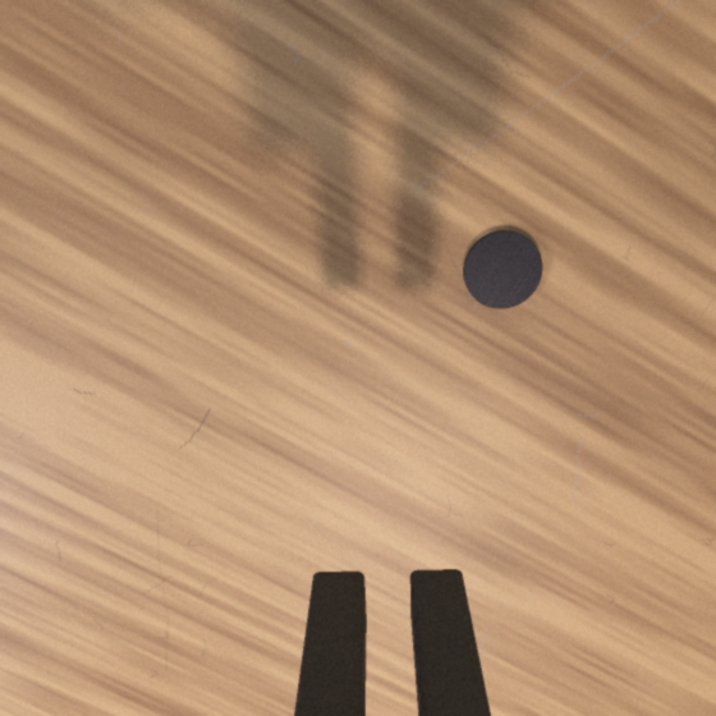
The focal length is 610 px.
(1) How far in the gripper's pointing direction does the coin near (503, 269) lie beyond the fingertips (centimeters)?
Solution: 6.6
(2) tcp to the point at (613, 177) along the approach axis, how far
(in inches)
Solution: 2.7
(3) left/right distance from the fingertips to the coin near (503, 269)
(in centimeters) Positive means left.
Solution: -2.9
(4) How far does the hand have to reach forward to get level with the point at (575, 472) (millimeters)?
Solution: 65
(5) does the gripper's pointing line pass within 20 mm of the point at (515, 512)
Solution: No.
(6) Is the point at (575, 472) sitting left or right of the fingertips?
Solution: right
